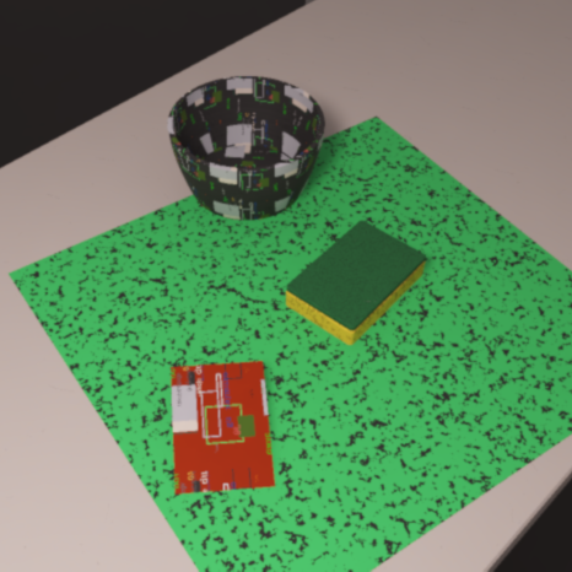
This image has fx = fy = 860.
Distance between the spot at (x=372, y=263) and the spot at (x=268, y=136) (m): 0.216 m
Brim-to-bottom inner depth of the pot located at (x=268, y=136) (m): 0.072 m
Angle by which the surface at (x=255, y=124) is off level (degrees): 74°
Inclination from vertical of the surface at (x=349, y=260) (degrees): 90°
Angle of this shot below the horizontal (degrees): 47°
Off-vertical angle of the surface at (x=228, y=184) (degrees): 9°
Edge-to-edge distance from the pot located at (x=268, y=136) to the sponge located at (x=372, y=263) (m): 0.068 m
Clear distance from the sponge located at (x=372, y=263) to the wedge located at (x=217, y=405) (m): 0.069 m
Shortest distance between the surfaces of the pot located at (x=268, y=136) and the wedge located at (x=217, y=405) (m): 0.174 m
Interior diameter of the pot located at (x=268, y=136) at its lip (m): 0.142 m
